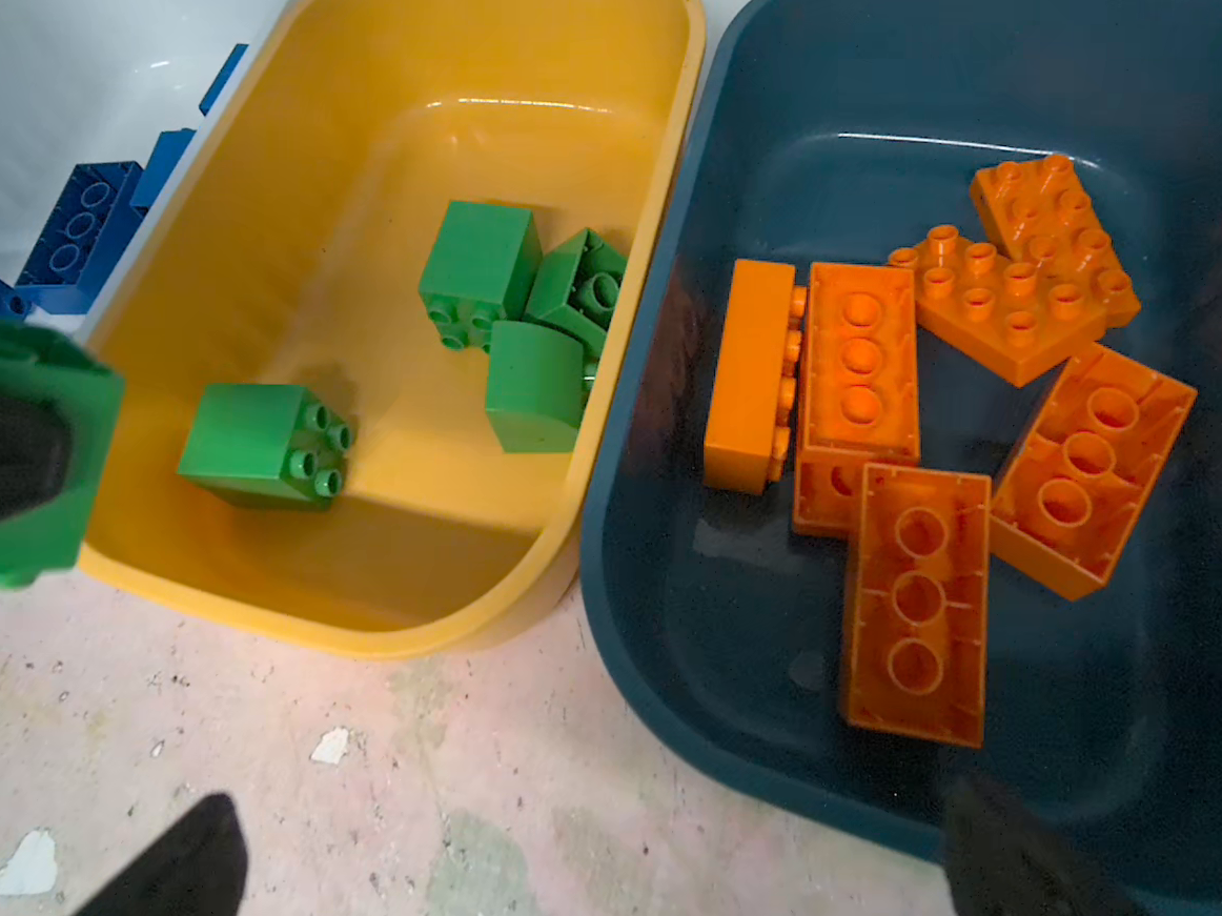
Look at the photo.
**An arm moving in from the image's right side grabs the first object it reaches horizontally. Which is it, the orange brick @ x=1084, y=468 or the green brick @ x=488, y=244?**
The orange brick.

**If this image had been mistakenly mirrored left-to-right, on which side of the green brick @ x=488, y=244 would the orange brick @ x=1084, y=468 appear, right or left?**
Left.

